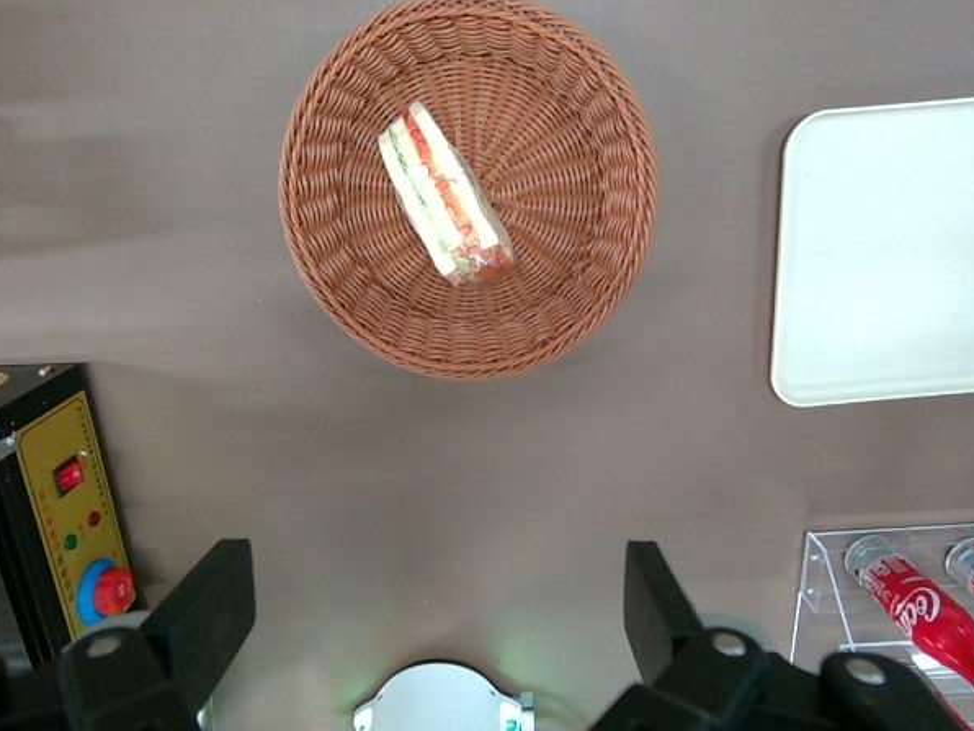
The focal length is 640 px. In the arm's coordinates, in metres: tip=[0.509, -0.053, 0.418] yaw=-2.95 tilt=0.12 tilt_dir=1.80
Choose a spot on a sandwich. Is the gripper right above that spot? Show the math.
Sandwich: at (443, 193)
Spot straight below the gripper: (472, 275)
Error right in the image ≈ -0.018 m
Error up in the image ≈ 0.076 m
Image right, in the arm's axes = (cos(yaw), sin(yaw)) = (cos(-2.95), sin(-2.95)) = (-0.982, -0.190)
Image up, in the arm's axes = (-sin(yaw), cos(yaw)) = (0.190, -0.982)
Move = error right · image right + error up · image up = -0.018 · (-0.982, -0.190) + 0.076 · (0.190, -0.982) = (0.032, -0.071) m
New position = tip + move = (0.509, -0.053) + (0.032, -0.071) = (0.541, -0.124) m
Length of the move = √(0.032² + (-0.071)²) = 0.078 m
Lined up (within 0.02 m)? 0.078 ≥ 0.02, so no
